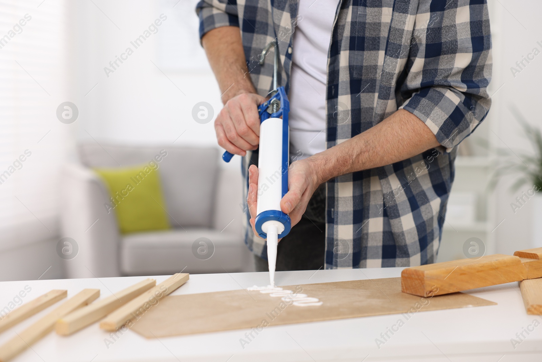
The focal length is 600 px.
1. What is the true length of the wooden board seen at (282,313), not its size in pixels? Answer in centimeters. Digits only.
69
2. Do you know how wide the thin wooden stick seen at (100,309) is? Answer in centimeters. Digits only.
3
3. What's the green pillow seen at (135,198)'s width? Answer in centimeters. Digits only.
37
4. How much distance separates the camera from the green pillow seen at (135,198)? Answer in centimeters. Digits only.
298
5. What's the z-distance of the wooden board seen at (282,313) from the camera? Answer in centimeters. Digits only.
114
